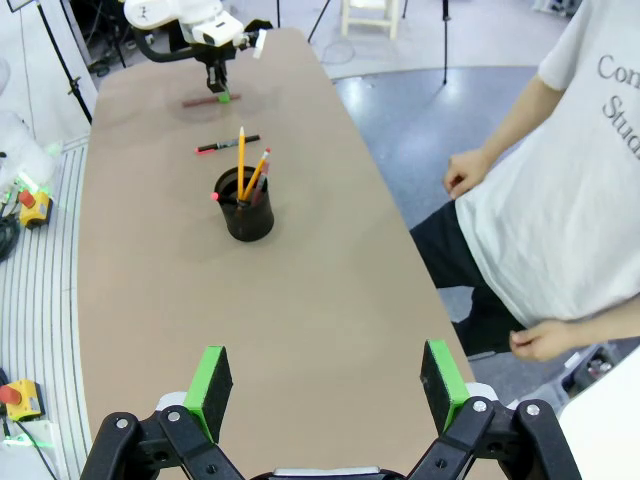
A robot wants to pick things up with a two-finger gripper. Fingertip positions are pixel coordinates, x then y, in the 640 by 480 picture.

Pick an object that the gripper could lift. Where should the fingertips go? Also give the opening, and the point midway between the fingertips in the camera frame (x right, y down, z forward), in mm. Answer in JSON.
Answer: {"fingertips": [[230, 180], [273, 199]], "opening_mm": 78, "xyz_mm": [-103, -86, 533]}

